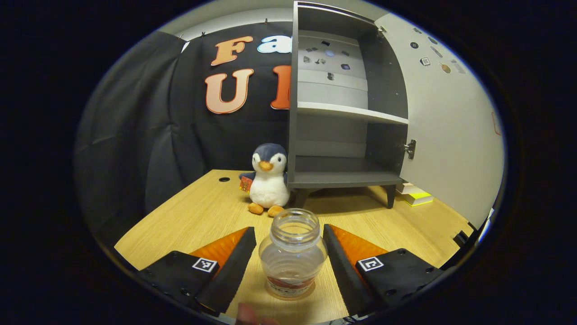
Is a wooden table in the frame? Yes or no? Yes
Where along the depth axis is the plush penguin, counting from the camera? Approx. 40.6 centimeters
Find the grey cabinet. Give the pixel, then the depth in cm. (342, 178), 35.9 centimeters
